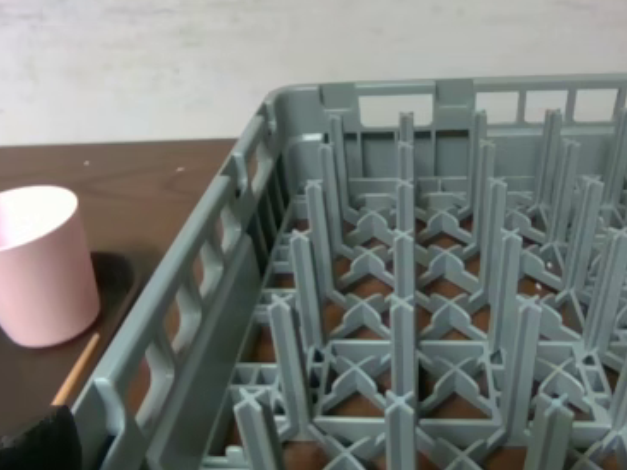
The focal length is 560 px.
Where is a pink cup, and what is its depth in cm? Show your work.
Location: (16, 217)
Endpoints: (1, 193), (35, 345)
Size in the image = √((35 − 1)² + (345 − 193)²) = 156 px
Actual size ≈ 9.9 cm
Depth = focal length × actual size ÷ size in the image = 560 × 9.9 ÷ 156 = 35.5 cm
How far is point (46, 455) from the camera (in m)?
0.086
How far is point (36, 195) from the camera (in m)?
0.353
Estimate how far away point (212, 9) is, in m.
0.550
